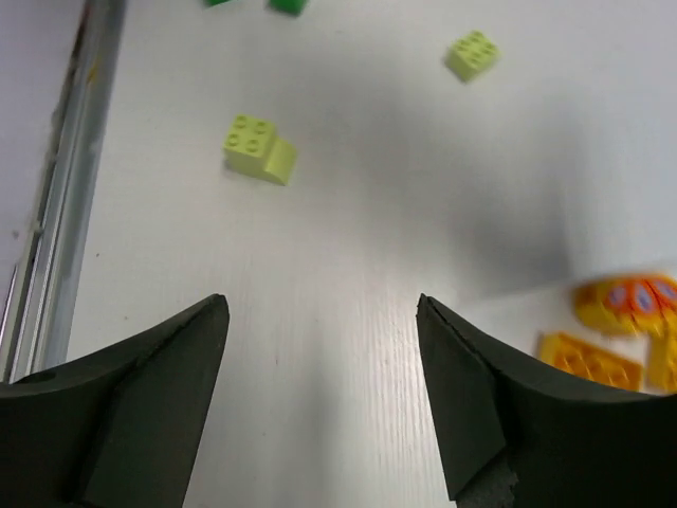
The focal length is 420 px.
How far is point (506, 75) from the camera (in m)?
0.374
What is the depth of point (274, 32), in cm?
37.7
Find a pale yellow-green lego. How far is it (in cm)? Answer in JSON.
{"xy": [257, 153], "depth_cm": 30.4}
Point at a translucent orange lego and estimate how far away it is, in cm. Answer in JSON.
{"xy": [565, 351], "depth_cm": 29.1}
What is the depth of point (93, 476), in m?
0.071
